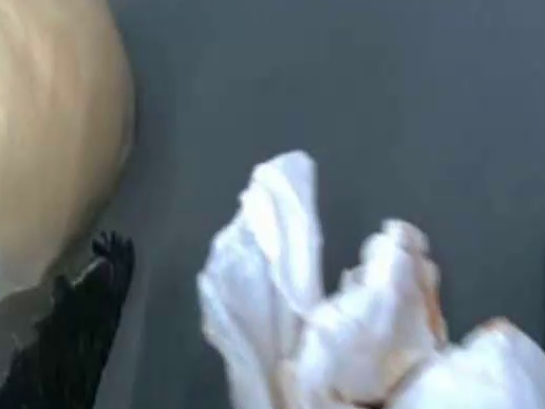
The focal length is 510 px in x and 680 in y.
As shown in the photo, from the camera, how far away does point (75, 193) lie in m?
0.120

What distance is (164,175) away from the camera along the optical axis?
13.9 cm

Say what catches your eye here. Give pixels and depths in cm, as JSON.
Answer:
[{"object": "crumpled white tissue", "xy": [389, 371], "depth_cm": 9.3}]

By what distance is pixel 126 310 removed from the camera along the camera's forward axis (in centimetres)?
12.1

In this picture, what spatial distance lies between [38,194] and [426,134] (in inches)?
3.69

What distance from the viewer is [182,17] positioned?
6.62 inches

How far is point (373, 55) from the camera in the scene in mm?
151

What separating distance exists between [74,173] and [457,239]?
3.50 inches

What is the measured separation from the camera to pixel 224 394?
109mm

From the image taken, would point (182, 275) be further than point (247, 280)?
Yes

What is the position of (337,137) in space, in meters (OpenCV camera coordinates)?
(0.018, -0.013, 0.138)

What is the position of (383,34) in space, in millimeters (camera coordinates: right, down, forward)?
(34, -38, 156)

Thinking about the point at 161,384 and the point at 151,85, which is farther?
the point at 151,85

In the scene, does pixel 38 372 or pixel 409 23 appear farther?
pixel 409 23

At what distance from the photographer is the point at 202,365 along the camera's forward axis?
0.113 m

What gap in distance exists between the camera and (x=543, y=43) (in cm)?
14.7

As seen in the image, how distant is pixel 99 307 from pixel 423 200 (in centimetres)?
7.8
